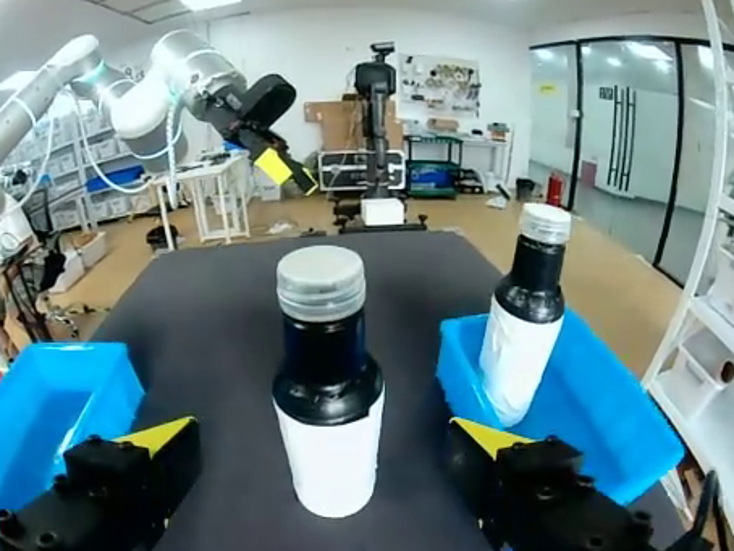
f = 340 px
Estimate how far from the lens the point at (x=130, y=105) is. Looks like 38.8 cm.
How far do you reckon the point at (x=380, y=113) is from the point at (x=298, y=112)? Approximately 190.8 cm.
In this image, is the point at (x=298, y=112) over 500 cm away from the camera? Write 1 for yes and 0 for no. 0
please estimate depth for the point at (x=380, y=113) About 228.1 cm from the camera.
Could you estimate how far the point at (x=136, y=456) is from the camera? Looks like 5.6 cm.
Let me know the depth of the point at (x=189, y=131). 358.1 cm, roughly.
